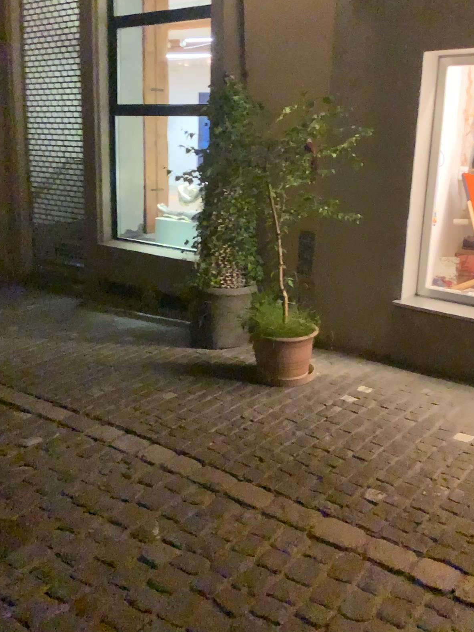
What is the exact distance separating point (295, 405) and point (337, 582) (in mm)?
1635

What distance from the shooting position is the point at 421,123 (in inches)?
172

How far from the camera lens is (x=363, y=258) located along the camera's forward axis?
485 centimetres

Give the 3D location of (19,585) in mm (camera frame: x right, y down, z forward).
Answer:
(-814, 1005, 2450)

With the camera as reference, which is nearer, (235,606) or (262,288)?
(235,606)

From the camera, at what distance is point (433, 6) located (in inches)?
163

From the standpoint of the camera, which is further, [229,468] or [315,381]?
[315,381]

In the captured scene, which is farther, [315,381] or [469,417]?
[315,381]

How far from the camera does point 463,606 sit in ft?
7.78

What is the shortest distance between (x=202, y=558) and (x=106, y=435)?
50.2 inches

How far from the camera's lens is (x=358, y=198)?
4788 mm

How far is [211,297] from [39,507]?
2184mm

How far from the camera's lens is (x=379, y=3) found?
441 centimetres

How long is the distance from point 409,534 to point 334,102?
318 cm

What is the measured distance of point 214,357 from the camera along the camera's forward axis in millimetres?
4835

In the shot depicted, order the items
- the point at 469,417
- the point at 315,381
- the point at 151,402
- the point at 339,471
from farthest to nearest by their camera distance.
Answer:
1. the point at 315,381
2. the point at 151,402
3. the point at 469,417
4. the point at 339,471

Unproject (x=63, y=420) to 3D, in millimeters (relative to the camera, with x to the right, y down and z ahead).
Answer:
(-1052, 634, 3934)

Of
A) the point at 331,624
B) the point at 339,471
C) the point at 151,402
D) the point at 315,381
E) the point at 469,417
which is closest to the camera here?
the point at 331,624

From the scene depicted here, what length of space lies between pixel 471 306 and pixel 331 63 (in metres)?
2.08

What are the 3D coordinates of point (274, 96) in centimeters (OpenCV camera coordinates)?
(28, -169, 482)

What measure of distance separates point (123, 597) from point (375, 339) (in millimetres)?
2996

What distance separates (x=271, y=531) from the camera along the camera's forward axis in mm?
2842

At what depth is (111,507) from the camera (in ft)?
9.84
